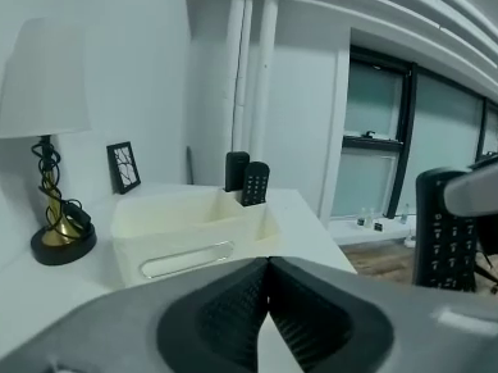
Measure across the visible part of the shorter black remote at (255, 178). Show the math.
Physical size ~ 7.8 cm
Endpoints: (252, 204), (258, 162)
Apparent size = sqrt((258 - 252)**2 + (204 - 162)**2) = 42 px
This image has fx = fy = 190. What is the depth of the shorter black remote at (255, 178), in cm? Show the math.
Distance from the camera = focal length * physical size / apparent size = 190 * 7.8 / 42 = 35.3 cm
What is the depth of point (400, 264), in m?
1.344
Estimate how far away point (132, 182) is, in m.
0.569
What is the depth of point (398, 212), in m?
2.004
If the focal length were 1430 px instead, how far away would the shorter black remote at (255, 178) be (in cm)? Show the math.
Distance from the camera = focal length * physical size / apparent size = 1430 * 7.8 / 42 = 265.6 cm
